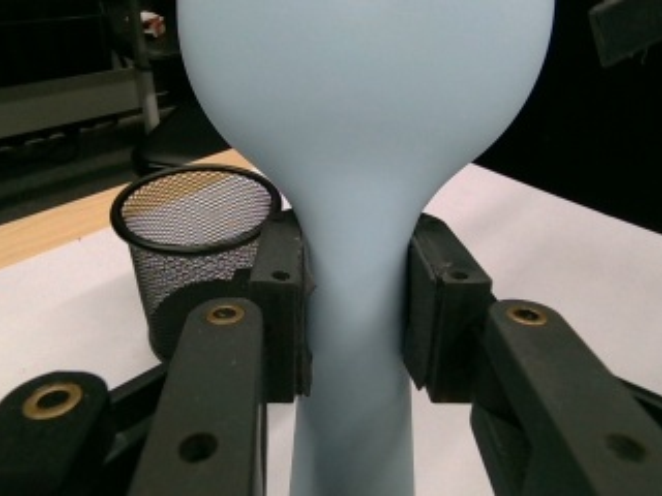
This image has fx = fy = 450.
[request] Find the depth of the narrow handle @ (354, 342). (in centimetres) Return JSON.
[reply] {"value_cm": 9.2}
[request] Measure the straight-line distance from the surface at (555, 226) to the narrow handle @ (354, 342). (in centimetres) Return JSON.
[reply] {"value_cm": 40.5}
[request] How far is the surface at (555, 226) from me, looking through this camera (centimetres)? Return JSON.
[reply] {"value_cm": 43.5}
[request] depth from camera for the surface at (485, 106)
(in centimetres) Return JSON.
[reply] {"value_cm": 7.9}
[request] I'm trying to figure out if the surface at (276, 428) or the surface at (63, 232) is closer to the camera. Which? Return JSON.
[reply] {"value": "surface at (276, 428)"}
[request] Which is nearer to the camera, would you say: the surface at (555, 329) or the surface at (580, 277)? Return JSON.
[reply] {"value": "surface at (555, 329)"}
